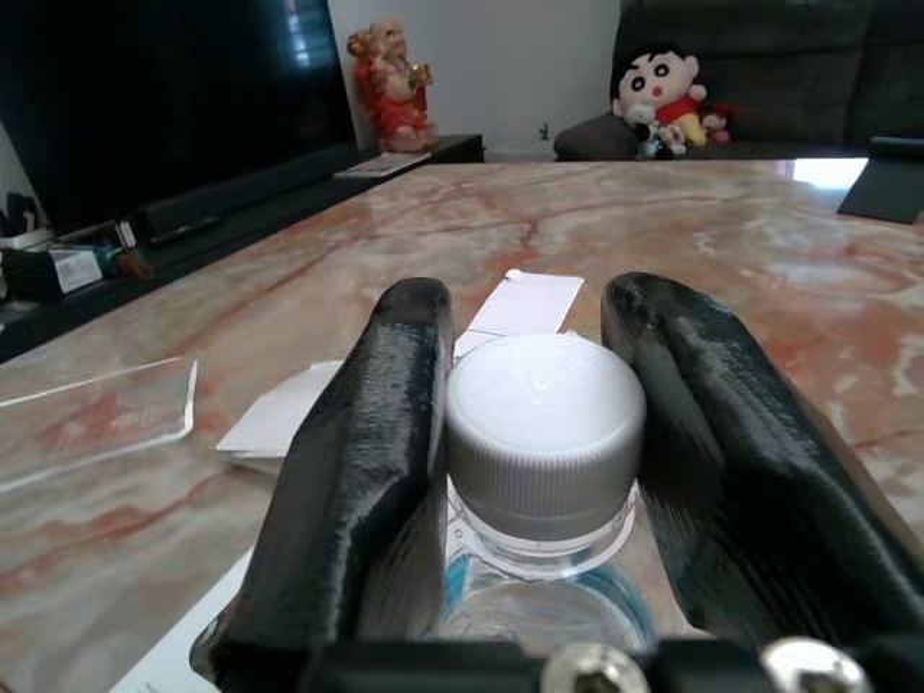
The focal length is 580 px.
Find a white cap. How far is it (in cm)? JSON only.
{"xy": [543, 407], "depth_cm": 7.3}
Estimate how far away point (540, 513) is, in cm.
7.1
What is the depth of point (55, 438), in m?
0.399
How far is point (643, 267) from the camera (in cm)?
51.4
